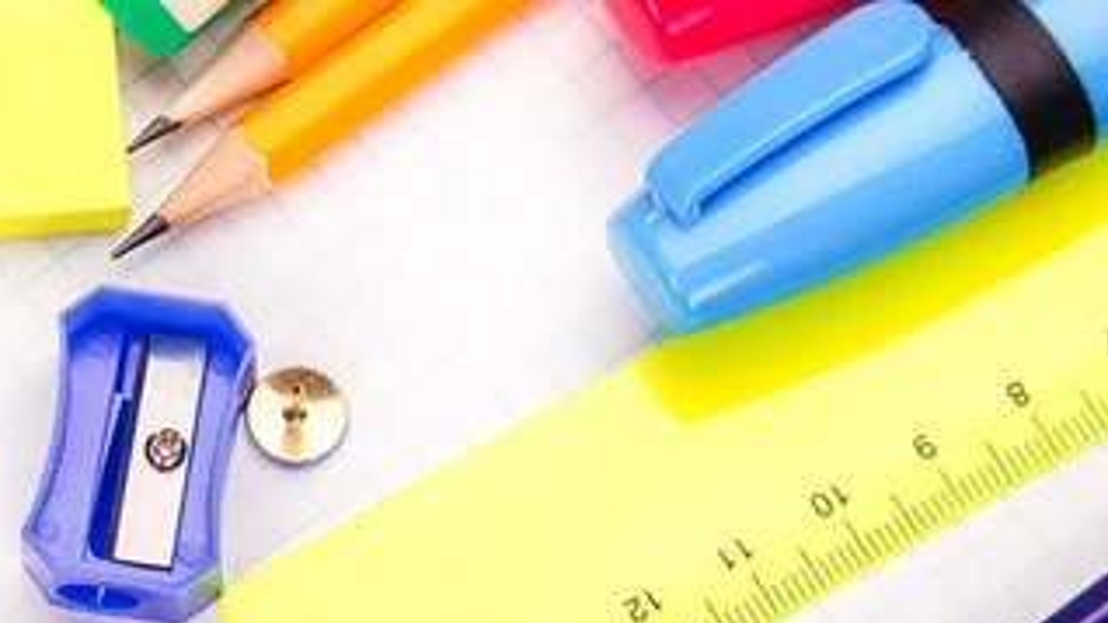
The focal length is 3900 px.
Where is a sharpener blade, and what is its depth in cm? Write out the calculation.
Pixel: (158, 454)
Edge pixels: (141, 565), (179, 339)
Span in the image = sqrt((179 - 141)**2 + (565 - 339)**2) = 229 px
True span ~ 2.2 cm
Depth = focal length * true span / span in the image = 3900 * 2.2 / 229 = 37.5 cm
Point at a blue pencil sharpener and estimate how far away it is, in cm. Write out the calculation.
Pixel: (141, 454)
Edge pixels: (113, 614), (168, 297)
Span in the image = sqrt((168 - 113)**2 + (614 - 297)**2) = 322 px
True span ~ 3.0 cm
Depth = focal length * true span / span in the image = 3900 * 3.0 / 322 = 36.3 cm
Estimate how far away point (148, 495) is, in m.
0.368
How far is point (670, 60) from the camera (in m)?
0.378
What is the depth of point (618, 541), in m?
0.374
